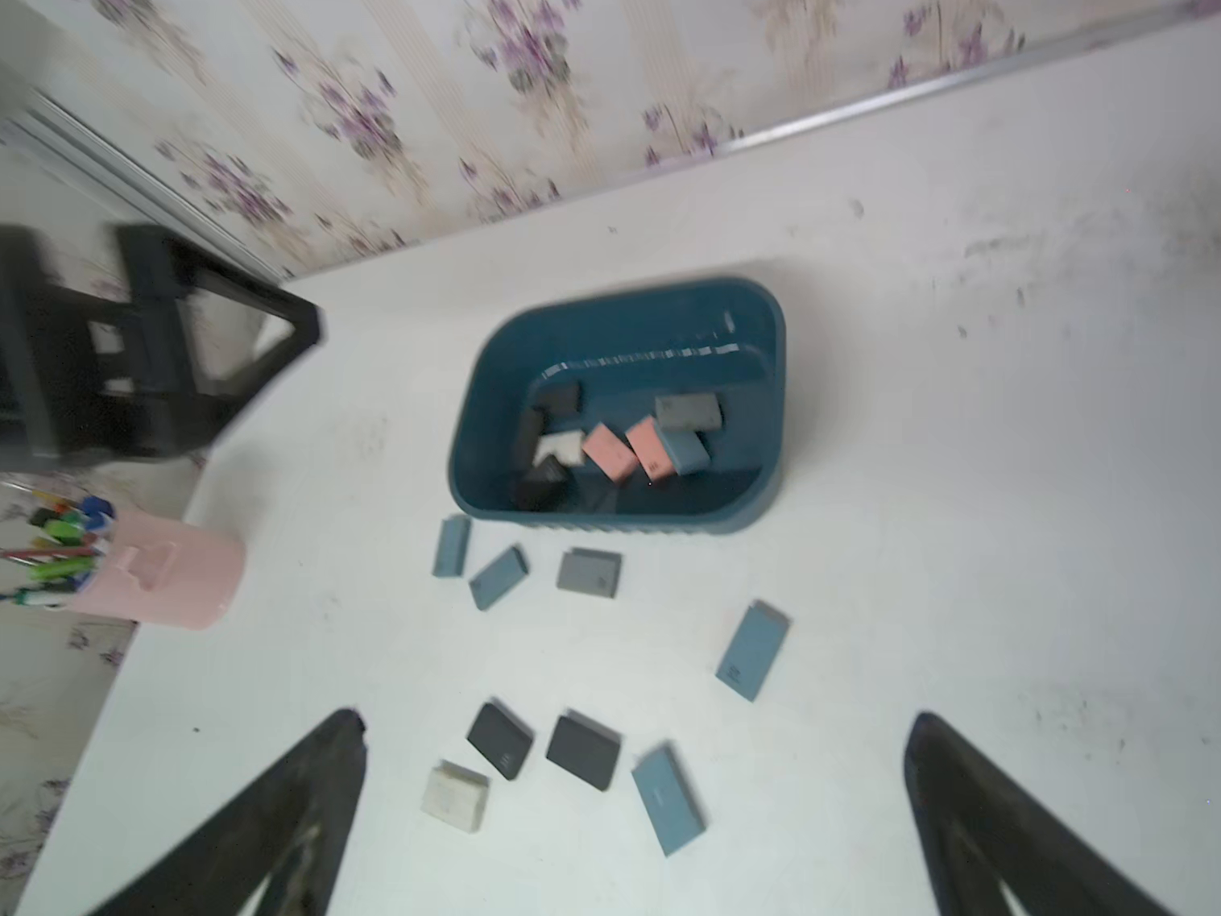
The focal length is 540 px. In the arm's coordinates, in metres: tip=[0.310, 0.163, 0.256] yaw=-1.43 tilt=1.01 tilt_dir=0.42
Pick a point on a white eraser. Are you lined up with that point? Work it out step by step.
White eraser: at (454, 802)
Spot straight below the gripper: (812, 742)
Gap right in the image ≈ -0.232 m
Gap up in the image ≈ -0.035 m
Image right, in the arm's axes = (cos(yaw), sin(yaw)) = (cos(-1.43), sin(-1.43)) = (0.140, -0.990)
Image up, in the arm's axes = (-sin(yaw), cos(yaw)) = (0.990, 0.140)
Move = gap right · image right + gap up · image up = -0.232 · (0.140, -0.990) + (-0.035) · (0.990, 0.140) = (-0.067, 0.225) m
New position = tip + move = (0.310, 0.163) + (-0.067, 0.225) = (0.243, 0.388) m
Distance to move = √((-0.067)² + 0.225²) = 0.235 m
Lined up (within 0.02 m)? 0.235 ≥ 0.02, so no
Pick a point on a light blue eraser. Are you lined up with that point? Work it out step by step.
Light blue eraser: at (502, 573)
Spot straight below the gripper: (812, 742)
Gap right in the image ≈ -0.210 m
Gap up in the image ≈ 0.106 m
Image right, in the arm's axes = (cos(yaw), sin(yaw)) = (cos(-1.43), sin(-1.43)) = (0.140, -0.990)
Image up, in the arm's axes = (-sin(yaw), cos(yaw)) = (0.990, 0.140)
Move = gap right · image right + gap up · image up = -0.210 · (0.140, -0.990) + 0.106 · (0.990, 0.140) = (0.076, 0.223) m
New position = tip + move = (0.310, 0.163) + (0.076, 0.223) = (0.386, 0.386) m
Distance to move = √(0.076² + 0.223²) = 0.236 m
Lined up (within 0.02 m)? 0.236 ≥ 0.02, so no
